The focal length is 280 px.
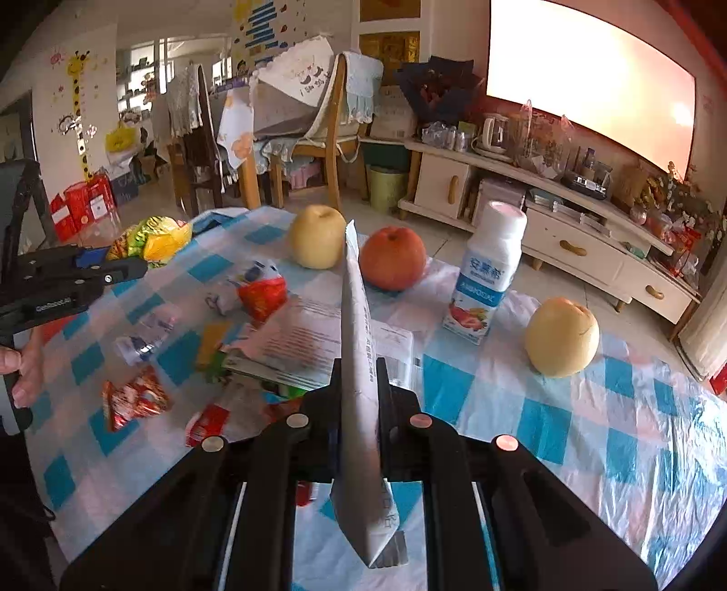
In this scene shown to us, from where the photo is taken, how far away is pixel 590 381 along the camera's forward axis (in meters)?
0.217

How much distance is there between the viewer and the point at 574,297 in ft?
3.292

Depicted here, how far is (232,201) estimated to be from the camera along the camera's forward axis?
5.530 feet

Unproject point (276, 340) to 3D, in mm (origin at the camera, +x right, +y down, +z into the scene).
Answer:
(-65, 34, 209)

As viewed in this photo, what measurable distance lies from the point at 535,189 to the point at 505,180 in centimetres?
15.2

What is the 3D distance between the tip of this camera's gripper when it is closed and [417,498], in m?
0.115

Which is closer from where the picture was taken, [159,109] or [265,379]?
[265,379]

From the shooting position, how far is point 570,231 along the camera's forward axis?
93.9 centimetres

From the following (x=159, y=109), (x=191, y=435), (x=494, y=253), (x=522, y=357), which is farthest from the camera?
(x=159, y=109)

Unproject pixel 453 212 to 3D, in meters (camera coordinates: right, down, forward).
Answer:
(0.460, -0.407, 1.264)

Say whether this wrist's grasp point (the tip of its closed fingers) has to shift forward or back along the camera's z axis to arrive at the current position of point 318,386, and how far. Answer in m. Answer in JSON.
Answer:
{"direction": "forward", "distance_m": 0.063}

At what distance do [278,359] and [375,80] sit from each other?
59.16 inches

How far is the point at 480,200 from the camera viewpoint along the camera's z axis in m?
1.111

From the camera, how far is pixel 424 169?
1228 millimetres

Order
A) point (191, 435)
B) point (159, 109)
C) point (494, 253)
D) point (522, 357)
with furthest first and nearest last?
point (159, 109) > point (522, 357) > point (494, 253) > point (191, 435)

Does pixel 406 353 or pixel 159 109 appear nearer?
pixel 406 353

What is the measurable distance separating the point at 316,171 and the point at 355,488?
6.640 ft

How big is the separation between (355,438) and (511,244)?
0.200 metres

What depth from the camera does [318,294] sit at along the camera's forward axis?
31.8 cm

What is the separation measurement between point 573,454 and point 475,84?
1460mm

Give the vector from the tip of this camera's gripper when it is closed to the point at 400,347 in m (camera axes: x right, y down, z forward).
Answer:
(0.034, 0.007, 0.102)

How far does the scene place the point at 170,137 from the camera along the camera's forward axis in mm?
1230

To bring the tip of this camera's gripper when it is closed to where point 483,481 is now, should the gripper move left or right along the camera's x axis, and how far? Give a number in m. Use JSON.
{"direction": "right", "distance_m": 0.032}

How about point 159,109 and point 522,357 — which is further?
point 159,109

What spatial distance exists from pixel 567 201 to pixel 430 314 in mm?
1185

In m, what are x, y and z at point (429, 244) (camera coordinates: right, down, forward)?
(0.336, -0.251, 1.298)

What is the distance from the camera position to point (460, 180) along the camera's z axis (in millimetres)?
1154
